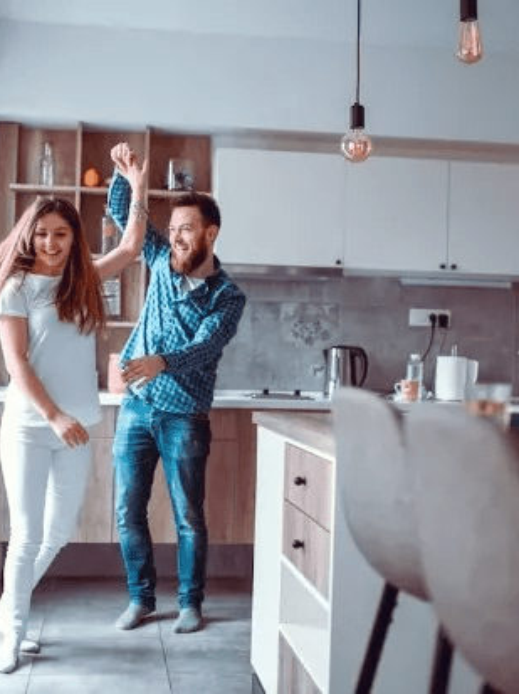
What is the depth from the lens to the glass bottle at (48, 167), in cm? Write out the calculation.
Opposite edges: (47, 141), (47, 187)
Actual span across the line of sight ≈ 22.5 cm
Apparent span = 187 − 141 = 46 px
Focal length ≈ 970 px
Distance = focal length × actual span / apparent span = 970 × 22.5 / 46 = 474.5 cm
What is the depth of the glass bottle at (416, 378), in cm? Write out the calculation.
Opposite edges: (418, 353), (419, 398)
Actual span across the line of sight ≈ 22.7 cm
Apparent span = √((419 − 418)² + (398 − 353)²) = 45 px
Distance = focal length × actual span / apparent span = 970 × 22.7 / 45 = 489.3 cm
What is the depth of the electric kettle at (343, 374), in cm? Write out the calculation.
Opposite edges: (329, 346), (329, 396)
Actual span across the line of sight ≈ 25.3 cm
Apparent span = 396 − 346 = 50 px
Distance = focal length × actual span / apparent span = 970 × 25.3 / 50 = 490.8 cm
